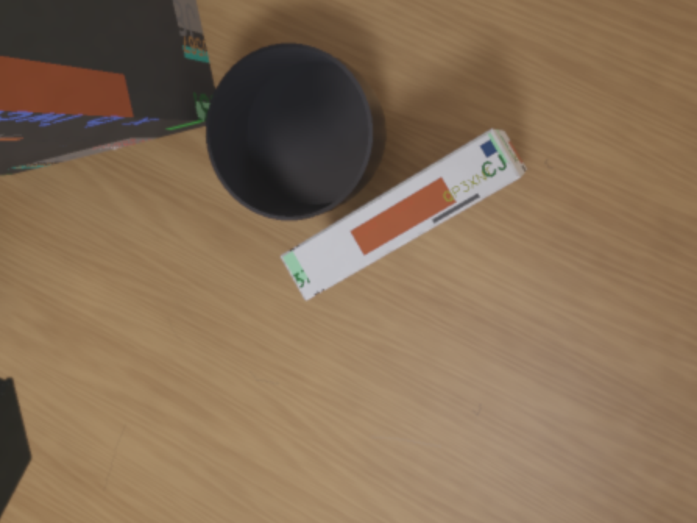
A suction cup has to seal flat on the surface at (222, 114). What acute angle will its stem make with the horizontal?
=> about 1 deg
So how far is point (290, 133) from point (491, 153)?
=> about 93 millimetres
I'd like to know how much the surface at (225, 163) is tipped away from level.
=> about 89 deg
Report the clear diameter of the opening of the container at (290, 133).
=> about 56 millimetres
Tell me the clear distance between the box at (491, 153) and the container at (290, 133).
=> about 6 millimetres
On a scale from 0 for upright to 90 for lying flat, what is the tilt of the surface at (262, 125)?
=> about 90 deg
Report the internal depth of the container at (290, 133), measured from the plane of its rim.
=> about 29 millimetres
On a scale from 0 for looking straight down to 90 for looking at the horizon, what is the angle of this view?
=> about 18 deg
